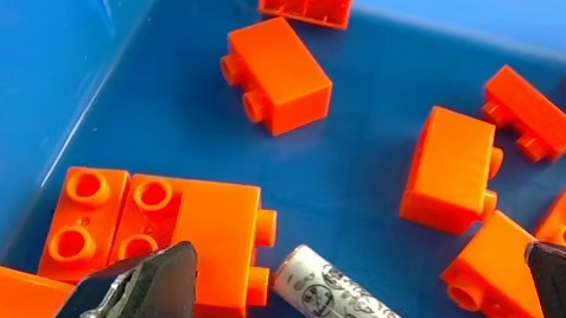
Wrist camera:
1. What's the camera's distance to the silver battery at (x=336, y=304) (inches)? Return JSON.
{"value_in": 4.3}
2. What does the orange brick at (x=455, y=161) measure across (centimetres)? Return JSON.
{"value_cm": 2.0}
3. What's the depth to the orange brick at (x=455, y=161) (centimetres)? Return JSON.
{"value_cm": 12.9}
